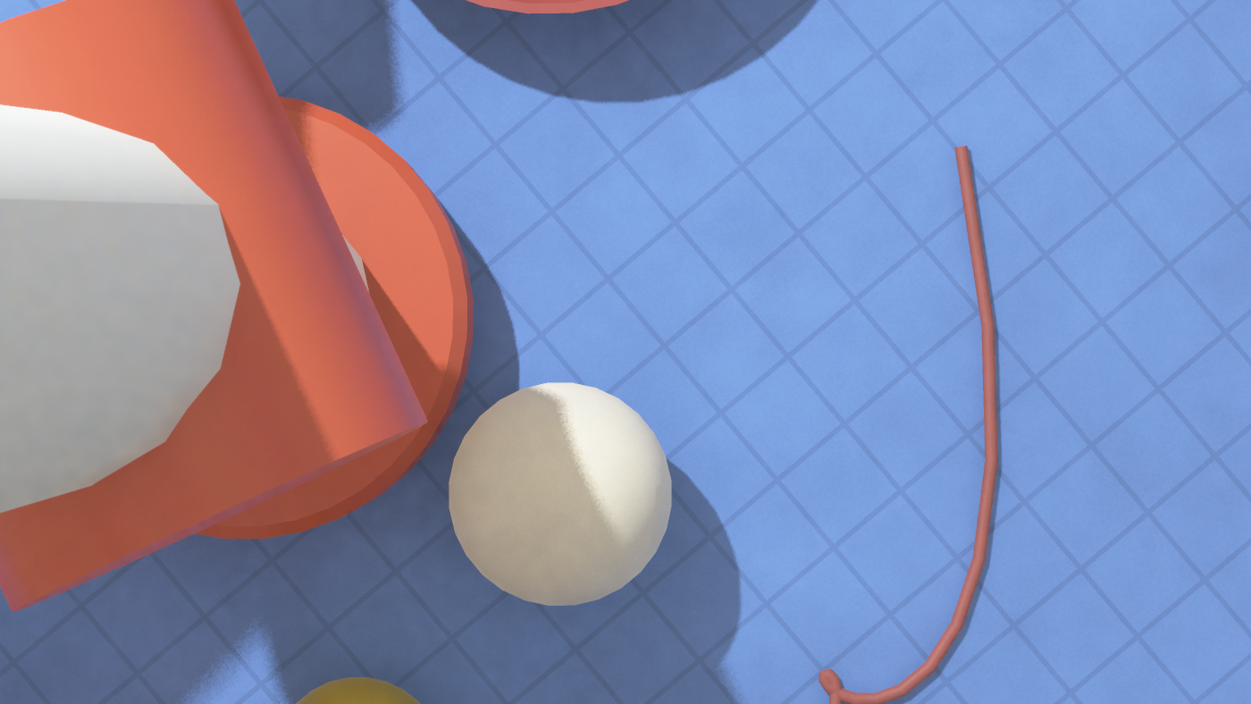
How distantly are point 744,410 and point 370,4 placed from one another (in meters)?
0.17

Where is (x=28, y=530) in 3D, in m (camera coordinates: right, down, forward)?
(-0.125, 0.037, 0.478)

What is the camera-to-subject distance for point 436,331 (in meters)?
0.68

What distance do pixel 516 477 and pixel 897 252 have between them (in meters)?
0.15

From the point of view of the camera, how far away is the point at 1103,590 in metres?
0.71

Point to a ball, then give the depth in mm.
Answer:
(559, 494), 649 mm

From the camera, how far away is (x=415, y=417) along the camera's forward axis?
512 millimetres

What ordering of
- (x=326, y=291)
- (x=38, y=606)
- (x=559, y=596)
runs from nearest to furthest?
(x=326, y=291) < (x=559, y=596) < (x=38, y=606)

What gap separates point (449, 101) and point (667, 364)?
0.352ft

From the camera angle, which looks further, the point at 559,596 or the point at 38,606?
the point at 38,606

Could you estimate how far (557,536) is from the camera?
25.62 inches

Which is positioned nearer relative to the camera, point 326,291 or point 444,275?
point 326,291

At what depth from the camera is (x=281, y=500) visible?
0.68m

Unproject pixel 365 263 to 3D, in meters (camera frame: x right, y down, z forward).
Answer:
(-0.077, -0.027, 0.682)

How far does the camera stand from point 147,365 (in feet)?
1.41

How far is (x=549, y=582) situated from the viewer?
0.66m

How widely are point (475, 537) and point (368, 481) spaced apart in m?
0.04

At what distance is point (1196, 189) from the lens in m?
0.72
